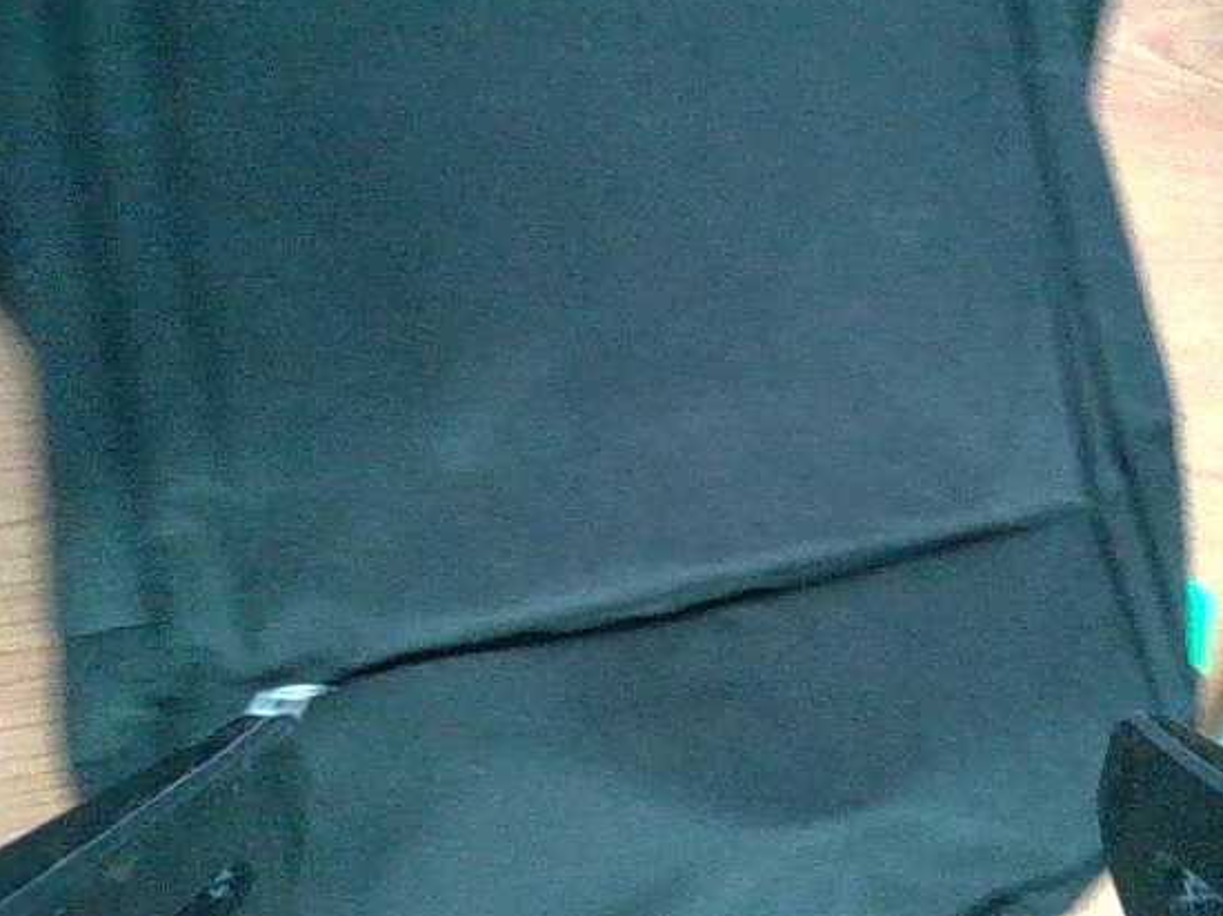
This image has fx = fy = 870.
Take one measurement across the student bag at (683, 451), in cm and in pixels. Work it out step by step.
True size ≈ 32.8 cm
Endpoints: (47, 451), (1177, 451)
Size in pixels = 1177 - 47 = 1130 px
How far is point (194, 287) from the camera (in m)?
0.183
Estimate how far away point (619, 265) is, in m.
0.217
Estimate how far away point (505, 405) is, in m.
0.205
